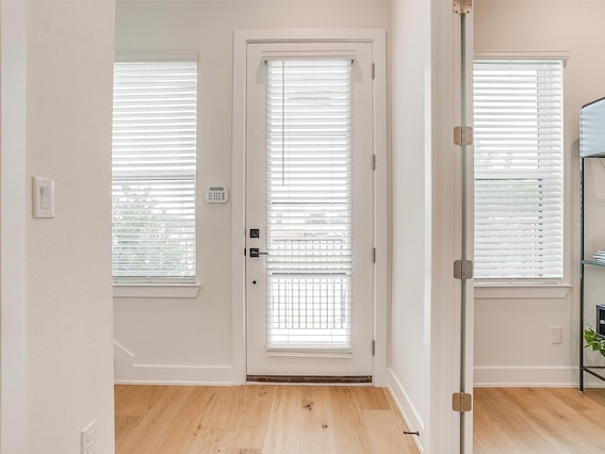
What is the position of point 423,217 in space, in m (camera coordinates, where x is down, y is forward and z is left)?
(-0.05, 1.91, -0.65)

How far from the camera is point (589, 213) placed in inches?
104

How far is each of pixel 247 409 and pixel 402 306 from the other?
121 cm

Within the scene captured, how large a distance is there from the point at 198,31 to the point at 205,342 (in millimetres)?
2359

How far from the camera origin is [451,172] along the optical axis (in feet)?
5.59

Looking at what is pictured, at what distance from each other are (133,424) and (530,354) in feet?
9.14

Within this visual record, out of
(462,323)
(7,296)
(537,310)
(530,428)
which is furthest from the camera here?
(537,310)

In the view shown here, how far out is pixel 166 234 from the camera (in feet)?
9.03

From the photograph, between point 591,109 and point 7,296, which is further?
point 591,109

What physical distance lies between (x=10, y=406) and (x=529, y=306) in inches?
119

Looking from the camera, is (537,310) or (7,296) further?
(537,310)

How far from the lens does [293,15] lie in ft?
8.91

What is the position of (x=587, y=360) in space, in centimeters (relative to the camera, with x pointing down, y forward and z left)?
(100, 266, -213)

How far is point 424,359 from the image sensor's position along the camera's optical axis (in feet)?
5.95

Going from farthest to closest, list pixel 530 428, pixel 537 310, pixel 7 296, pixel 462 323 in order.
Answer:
1. pixel 537 310
2. pixel 530 428
3. pixel 462 323
4. pixel 7 296

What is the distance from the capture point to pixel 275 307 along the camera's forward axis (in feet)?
8.88

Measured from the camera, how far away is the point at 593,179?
8.62ft

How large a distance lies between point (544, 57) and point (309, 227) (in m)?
2.17

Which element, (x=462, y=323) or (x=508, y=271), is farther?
(x=508, y=271)

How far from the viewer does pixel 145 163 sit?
275 cm

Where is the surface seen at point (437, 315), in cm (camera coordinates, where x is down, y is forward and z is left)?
(42, 171, -64)

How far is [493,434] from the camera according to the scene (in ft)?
6.80

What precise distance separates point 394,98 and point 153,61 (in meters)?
1.83
